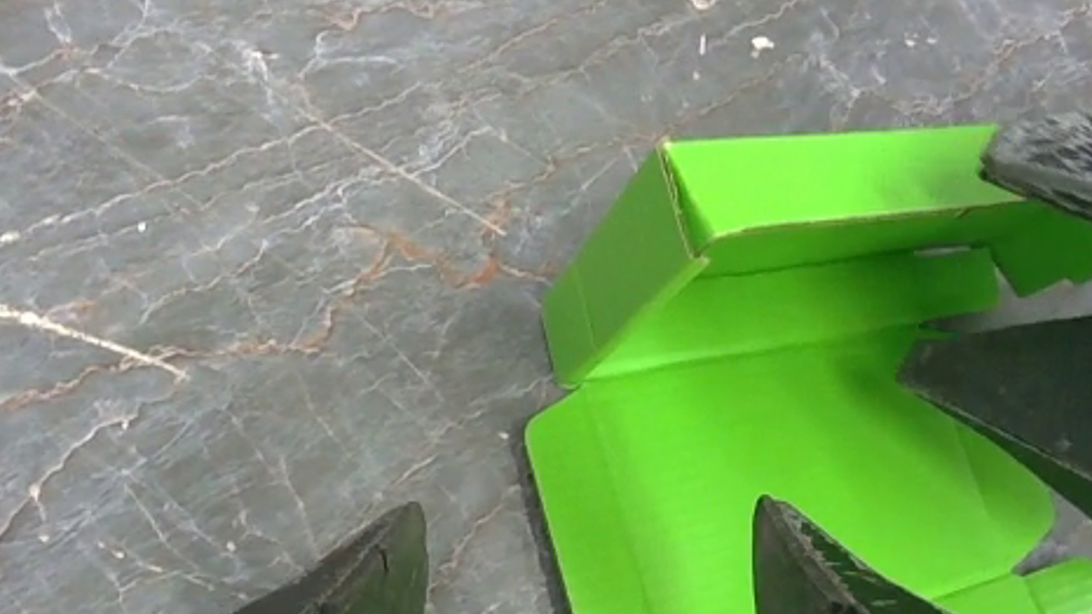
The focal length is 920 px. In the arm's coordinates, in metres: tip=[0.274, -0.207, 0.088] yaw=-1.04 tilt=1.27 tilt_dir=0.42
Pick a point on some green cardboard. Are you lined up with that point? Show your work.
Green cardboard: pixel (744, 303)
Going straight down, the gripper lands at: (486, 607)
Offset right in the picture ≈ 0.067 m
Offset up in the picture ≈ 0.084 m
Picture right, in the arm's axes = (cos(yaw), sin(yaw)) = (cos(-1.04), sin(-1.04)) = (0.506, -0.862)
Picture up, in the arm's axes = (-sin(yaw), cos(yaw)) = (0.862, 0.506)
Move = offset right * picture right + offset up * picture up = 0.067 * (0.506, -0.862) + 0.084 * (0.862, 0.506) = (0.106, -0.015) m
Target = tip + move = (0.274, -0.207) + (0.106, -0.015) = (0.380, -0.222) m
Distance to move = sqrt(0.106^2 + (-0.015)^2) = 0.107 m
Lined up (within 0.02 m)? 0.107 >= 0.02, so no
